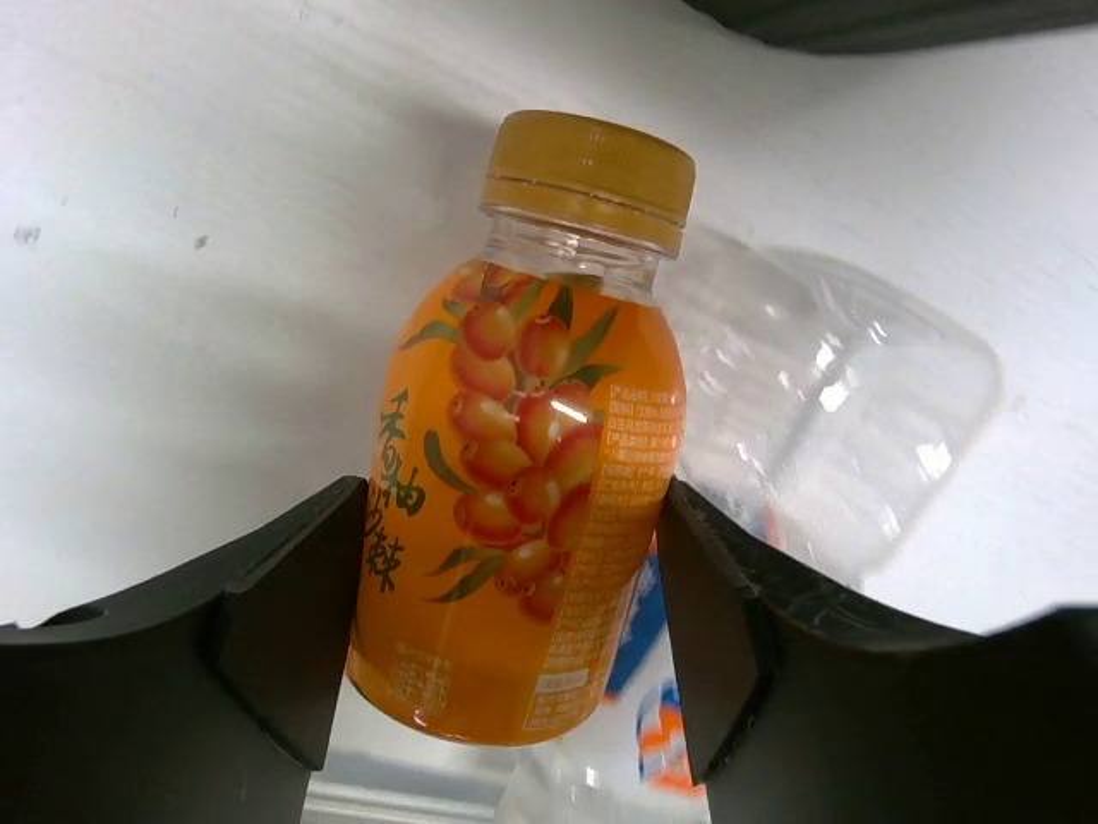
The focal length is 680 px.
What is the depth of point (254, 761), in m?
0.09
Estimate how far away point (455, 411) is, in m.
0.11
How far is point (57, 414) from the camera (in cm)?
17.7
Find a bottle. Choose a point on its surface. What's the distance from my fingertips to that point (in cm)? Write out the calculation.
Where the fingertips would meet: at (511, 494), depth ≈ 14.9 cm
Bottle: at (536, 395), depth ≈ 11.1 cm
Forward = object depth - fingertip depth = 11.1 - 14.9 = -3.8 cm
Right of the fingertips ≈ 0.5 cm
Down from the fingertips ≈ -2.1 cm
Total distance = √(forward² + right² + down²) = √((-3.8)² + 0.5² + (-2.1)²) = 4.4 cm
